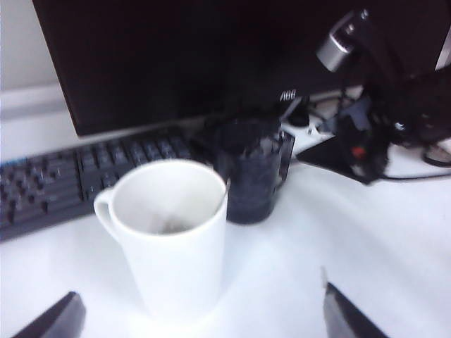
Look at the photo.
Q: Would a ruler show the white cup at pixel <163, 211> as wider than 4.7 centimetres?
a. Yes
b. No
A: a
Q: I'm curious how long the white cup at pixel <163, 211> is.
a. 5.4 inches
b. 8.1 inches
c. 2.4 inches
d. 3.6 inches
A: a
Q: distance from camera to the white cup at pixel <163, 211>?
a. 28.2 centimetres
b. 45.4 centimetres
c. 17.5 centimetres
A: a
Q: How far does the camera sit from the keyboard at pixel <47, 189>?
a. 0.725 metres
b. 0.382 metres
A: b
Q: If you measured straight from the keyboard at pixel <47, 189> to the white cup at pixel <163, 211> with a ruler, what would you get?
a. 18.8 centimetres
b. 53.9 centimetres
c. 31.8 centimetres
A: a
